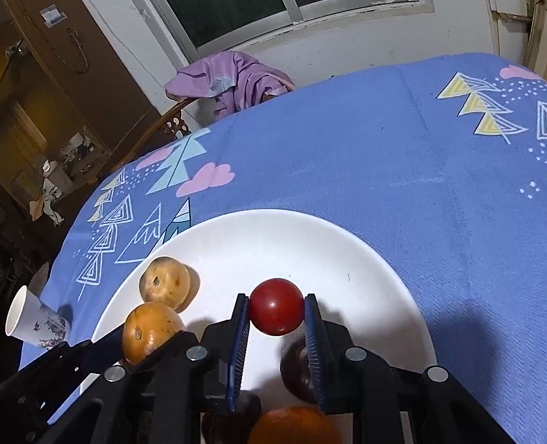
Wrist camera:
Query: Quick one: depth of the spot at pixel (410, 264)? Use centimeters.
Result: Roughly 16.4 centimeters.
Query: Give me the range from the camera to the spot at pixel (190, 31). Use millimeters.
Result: Approximately 1069 millimeters.
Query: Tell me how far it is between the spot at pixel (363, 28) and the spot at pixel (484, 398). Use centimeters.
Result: Straight line: 119.6 centimeters.
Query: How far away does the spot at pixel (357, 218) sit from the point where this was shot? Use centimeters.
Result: Close to 20.6 centimeters.
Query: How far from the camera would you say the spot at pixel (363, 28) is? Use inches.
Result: Around 33.9 inches.
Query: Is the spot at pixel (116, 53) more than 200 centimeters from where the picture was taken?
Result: no
